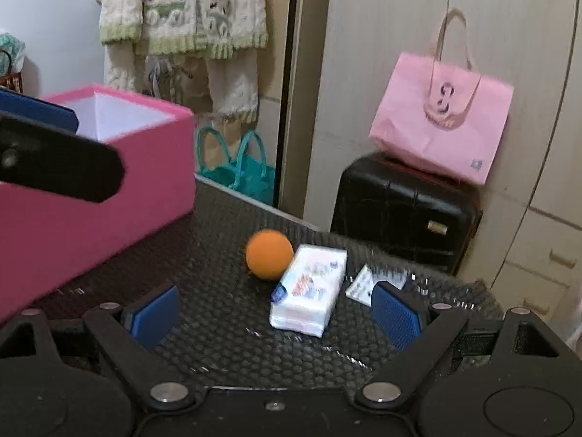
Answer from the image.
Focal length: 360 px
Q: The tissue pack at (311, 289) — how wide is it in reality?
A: 46 mm
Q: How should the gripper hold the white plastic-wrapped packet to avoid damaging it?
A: Gently, with light pressure.
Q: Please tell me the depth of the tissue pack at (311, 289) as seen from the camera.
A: That's 264 mm.
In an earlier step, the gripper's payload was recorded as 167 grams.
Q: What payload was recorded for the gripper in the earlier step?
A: 167 grams.
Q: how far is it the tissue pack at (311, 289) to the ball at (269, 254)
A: Looks like 48 mm.
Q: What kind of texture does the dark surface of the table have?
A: A bumpy, bubble-like texture.
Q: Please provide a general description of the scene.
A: Several small items, including a round orange object and a white packet, rest on a dark textured table beside a large pink box. Behind the table, a pink bag sits on top of a black case in front of pale cabinets. Light-coloured knitted clothing hangs in the background near a teal bag.
